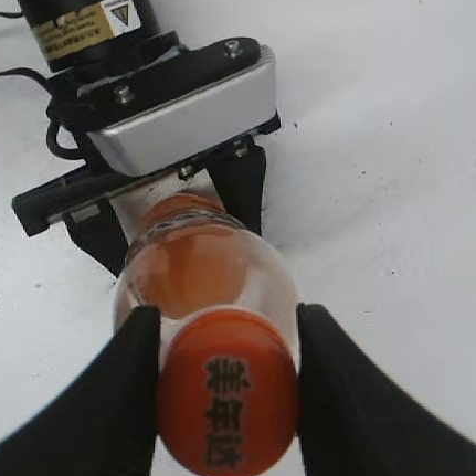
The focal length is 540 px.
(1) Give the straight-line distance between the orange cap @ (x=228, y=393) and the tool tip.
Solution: about 1.8 cm
